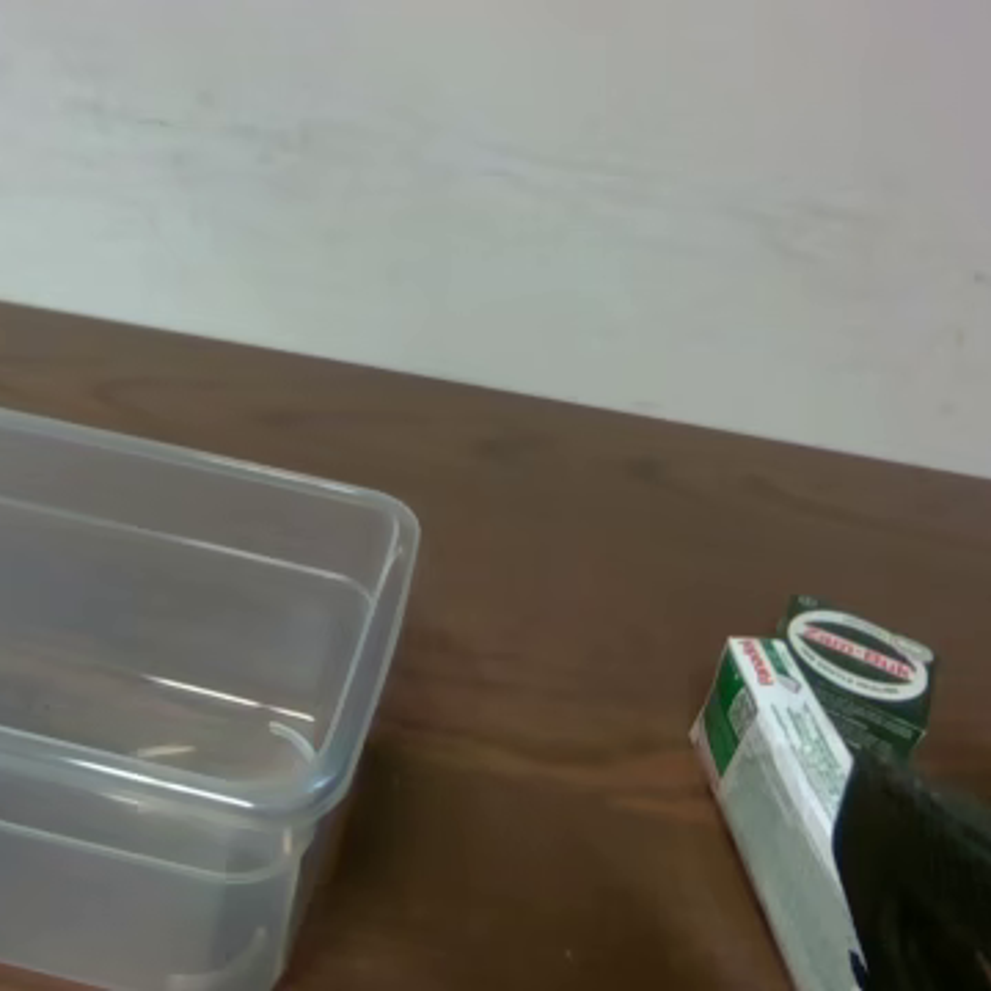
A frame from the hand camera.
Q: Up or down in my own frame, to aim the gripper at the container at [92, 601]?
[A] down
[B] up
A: [A] down
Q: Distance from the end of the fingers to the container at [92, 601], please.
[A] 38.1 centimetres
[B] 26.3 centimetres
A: [B] 26.3 centimetres
